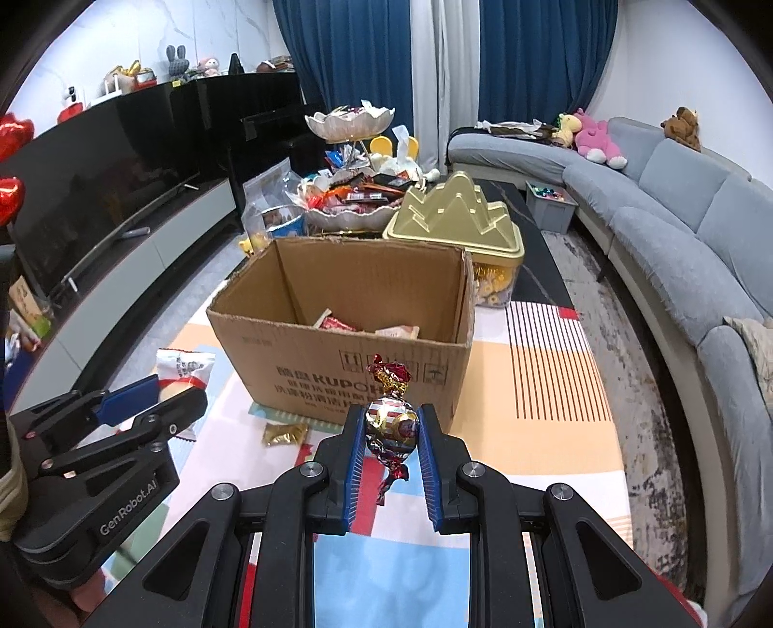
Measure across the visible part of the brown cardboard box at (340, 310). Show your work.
True size ≈ 19.8 cm
Endpoints: (335, 422), (344, 239)
Apparent size = √((344 - 335)² + (422 - 239)²) = 183 px
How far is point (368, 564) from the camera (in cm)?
21.0
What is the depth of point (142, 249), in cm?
91.7
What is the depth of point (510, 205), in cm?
75.0
